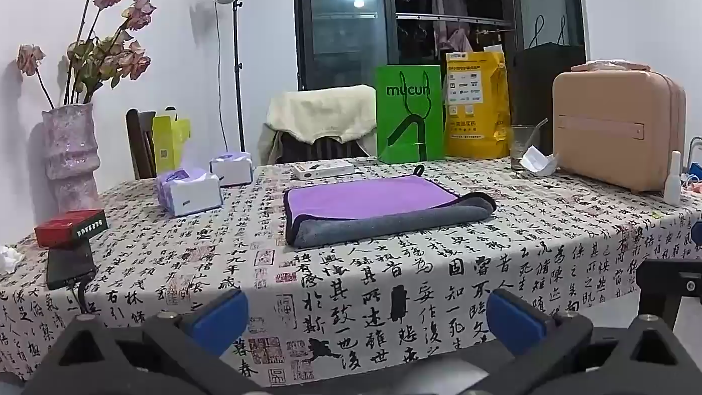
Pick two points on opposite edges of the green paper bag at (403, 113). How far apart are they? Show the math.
True size ≈ 18.4 cm
Endpoints: (376, 114), (443, 113)
Size in pixels = √((443 − 376)² + (114 − 113)²) = 67 px
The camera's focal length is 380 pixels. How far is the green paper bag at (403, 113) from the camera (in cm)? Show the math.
Distance from the camera = focal length × true size / size in pixels = 380 × 18.4 / 67 = 104.4 cm
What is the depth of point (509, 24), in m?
3.160
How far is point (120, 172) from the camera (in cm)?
99.0
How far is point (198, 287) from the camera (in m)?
0.352
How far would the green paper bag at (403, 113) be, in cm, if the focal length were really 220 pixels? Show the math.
Distance from the camera = focal length × true size / size in pixels = 220 × 18.4 / 67 = 60.4 cm
